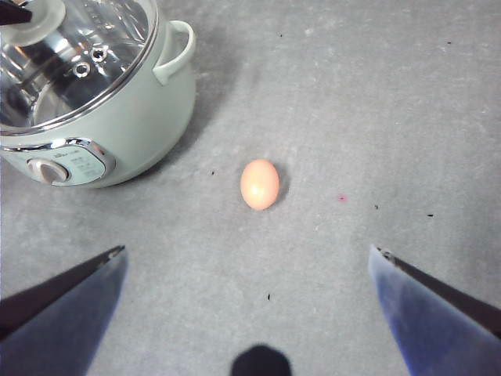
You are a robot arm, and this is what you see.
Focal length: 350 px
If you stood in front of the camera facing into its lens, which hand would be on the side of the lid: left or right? Right.
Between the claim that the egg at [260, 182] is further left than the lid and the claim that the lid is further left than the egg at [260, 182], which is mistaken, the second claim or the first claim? The first claim.
